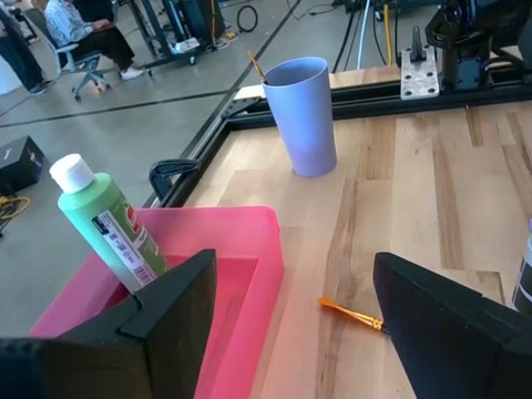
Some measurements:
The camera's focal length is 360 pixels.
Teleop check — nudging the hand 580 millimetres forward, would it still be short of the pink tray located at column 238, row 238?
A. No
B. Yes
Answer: A.
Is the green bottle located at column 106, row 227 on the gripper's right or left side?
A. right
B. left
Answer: B.
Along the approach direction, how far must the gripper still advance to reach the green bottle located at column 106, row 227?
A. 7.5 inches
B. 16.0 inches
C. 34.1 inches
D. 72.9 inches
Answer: A.
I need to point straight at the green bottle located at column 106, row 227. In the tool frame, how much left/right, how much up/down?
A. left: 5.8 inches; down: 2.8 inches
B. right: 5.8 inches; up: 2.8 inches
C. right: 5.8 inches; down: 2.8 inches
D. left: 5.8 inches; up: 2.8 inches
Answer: A.
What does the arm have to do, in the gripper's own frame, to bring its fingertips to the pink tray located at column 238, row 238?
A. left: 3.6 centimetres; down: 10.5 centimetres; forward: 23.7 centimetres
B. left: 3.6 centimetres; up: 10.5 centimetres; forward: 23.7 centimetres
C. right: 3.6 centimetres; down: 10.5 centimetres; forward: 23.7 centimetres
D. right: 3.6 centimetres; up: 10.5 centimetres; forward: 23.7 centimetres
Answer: A.
